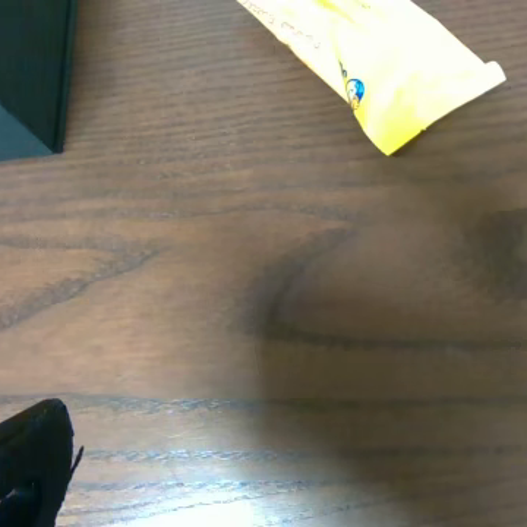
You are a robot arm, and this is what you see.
Q: What's the offset between my fingertips and the yellow packet, per axis of my own frame (centimetres)? Reply in plain English.
A: Seen from the gripper's frame, the fingertips reach the yellow packet by moving 3.9 centimeters right, 6.4 centimeters up and 13.0 centimeters forward.
